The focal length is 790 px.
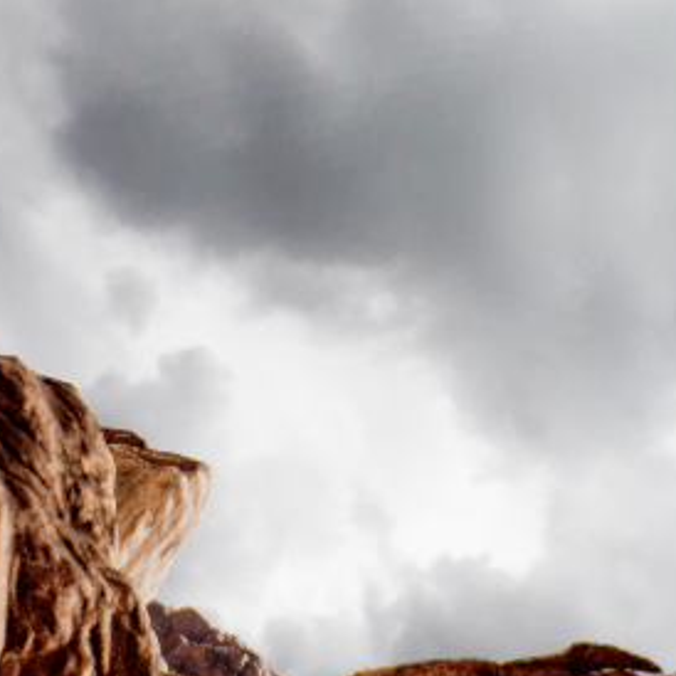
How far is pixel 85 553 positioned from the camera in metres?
18.7

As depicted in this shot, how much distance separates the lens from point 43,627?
661 inches

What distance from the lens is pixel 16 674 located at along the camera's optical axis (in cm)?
1611

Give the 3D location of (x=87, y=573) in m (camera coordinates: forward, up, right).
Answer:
(18.27, -5.23, -5.59)

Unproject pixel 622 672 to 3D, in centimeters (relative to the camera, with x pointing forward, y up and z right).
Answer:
(3244, -1338, 1156)

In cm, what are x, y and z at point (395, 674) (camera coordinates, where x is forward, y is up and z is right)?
(3513, -1447, 259)

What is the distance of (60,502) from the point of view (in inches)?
781

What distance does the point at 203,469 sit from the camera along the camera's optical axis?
3890 centimetres

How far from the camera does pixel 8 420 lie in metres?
19.6

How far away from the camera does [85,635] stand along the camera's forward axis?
1782cm

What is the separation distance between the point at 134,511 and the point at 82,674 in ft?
60.8

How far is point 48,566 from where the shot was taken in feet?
56.2

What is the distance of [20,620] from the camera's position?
53.8 feet
